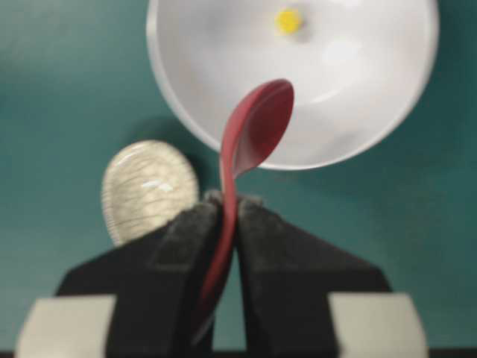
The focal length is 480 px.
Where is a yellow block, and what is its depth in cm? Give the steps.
Location: (288, 20)
Edges: (278, 28), (300, 13)
Size in the image = sqrt((300 - 278)^2 + (28 - 13)^2) = 27 px
Physical size: about 1.6 cm
Distance from the camera = focal length * physical size / size in the image = 480 * 1.6 / 27 = 28.4 cm
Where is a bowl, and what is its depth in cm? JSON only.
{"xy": [186, 89], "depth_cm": 28.5}
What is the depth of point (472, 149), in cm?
32.0
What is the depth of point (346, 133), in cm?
28.4
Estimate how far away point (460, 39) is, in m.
0.313
